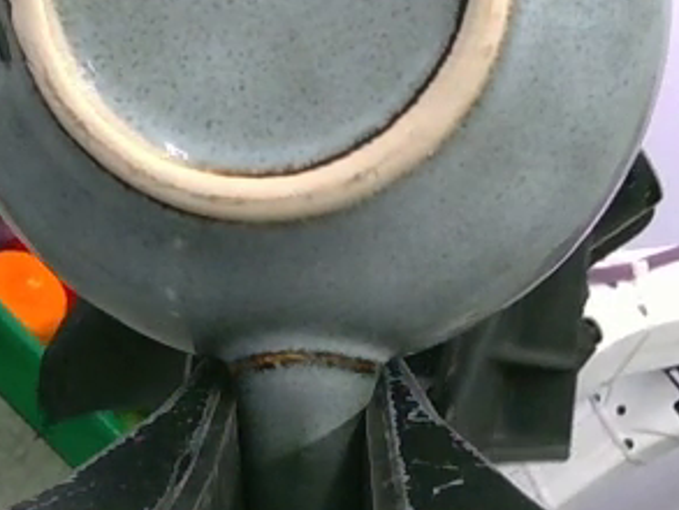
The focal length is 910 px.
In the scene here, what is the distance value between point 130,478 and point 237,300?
0.03 m

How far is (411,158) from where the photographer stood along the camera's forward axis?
98mm

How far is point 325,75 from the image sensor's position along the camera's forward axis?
100 millimetres

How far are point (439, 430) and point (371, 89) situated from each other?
0.04 meters

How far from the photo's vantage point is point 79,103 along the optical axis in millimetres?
99

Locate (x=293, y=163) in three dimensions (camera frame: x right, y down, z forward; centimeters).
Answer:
(-0.5, -1.0, 10.0)

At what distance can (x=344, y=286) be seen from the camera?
105 millimetres

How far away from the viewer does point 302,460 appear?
94 mm

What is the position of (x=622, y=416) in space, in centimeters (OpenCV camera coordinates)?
(17.7, 10.1, 56.5)

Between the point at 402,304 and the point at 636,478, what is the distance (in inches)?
34.72

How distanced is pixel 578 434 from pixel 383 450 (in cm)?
50.9

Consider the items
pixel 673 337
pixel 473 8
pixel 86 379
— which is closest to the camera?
pixel 473 8

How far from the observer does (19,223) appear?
11.2cm

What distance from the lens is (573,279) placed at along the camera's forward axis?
0.780ft

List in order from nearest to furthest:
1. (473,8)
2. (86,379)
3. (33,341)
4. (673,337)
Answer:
(473,8) → (86,379) → (673,337) → (33,341)

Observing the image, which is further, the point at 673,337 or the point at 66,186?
the point at 673,337

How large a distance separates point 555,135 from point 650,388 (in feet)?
1.63

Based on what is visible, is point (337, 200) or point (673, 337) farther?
point (673, 337)

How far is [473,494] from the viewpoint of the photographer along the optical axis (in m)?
0.08

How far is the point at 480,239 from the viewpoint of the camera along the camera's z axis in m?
0.10

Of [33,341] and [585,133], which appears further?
[33,341]

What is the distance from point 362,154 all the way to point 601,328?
1.071 feet

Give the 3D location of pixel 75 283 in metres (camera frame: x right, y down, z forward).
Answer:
(-0.033, 0.004, 0.112)
